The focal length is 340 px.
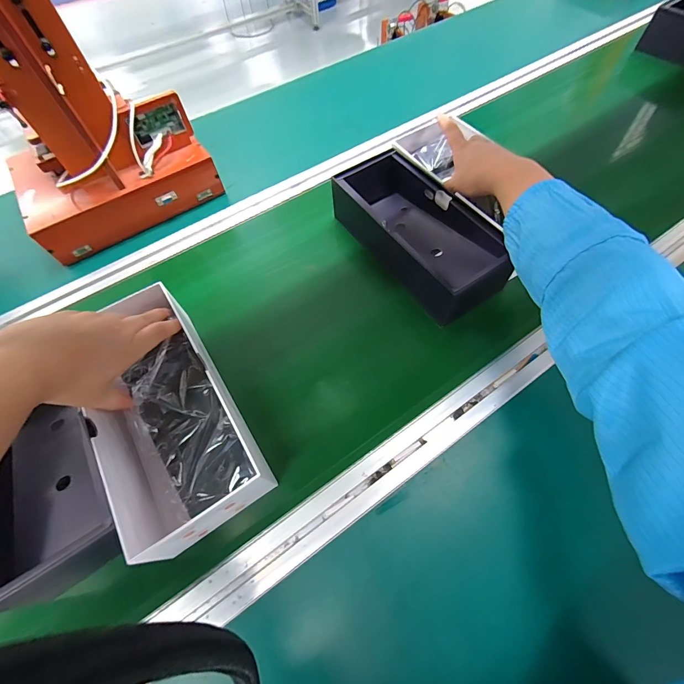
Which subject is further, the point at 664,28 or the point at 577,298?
the point at 664,28

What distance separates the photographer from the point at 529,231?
1.111 ft

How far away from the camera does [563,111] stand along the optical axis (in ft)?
3.871

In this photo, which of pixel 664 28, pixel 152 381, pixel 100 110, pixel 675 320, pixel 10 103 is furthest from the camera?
pixel 664 28

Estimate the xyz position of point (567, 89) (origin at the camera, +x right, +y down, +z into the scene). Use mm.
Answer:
(748, -838, 1121)

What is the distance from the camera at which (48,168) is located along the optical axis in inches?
19.72

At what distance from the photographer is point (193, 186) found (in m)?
0.537

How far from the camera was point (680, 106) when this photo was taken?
0.852 metres

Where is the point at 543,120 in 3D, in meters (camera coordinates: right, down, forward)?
(0.747, -0.819, 1.251)

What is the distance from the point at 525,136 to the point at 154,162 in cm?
142.6

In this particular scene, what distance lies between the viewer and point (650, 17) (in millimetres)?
687

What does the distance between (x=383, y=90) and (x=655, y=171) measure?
3.001ft

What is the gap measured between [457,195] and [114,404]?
0.470 metres

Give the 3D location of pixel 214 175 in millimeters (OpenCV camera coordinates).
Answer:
(-205, -267, 541)

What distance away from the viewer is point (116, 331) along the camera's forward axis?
1.048ft

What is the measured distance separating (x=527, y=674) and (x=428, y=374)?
296 mm

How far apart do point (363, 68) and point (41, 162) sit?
26.28 inches

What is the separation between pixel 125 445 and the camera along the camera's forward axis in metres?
0.357

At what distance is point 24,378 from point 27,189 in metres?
0.439

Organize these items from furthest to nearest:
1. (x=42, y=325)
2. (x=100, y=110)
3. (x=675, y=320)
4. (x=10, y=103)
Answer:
1. (x=100, y=110)
2. (x=10, y=103)
3. (x=42, y=325)
4. (x=675, y=320)

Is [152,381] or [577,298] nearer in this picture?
[577,298]

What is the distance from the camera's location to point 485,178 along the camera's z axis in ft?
1.374

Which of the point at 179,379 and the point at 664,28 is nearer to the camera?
the point at 179,379
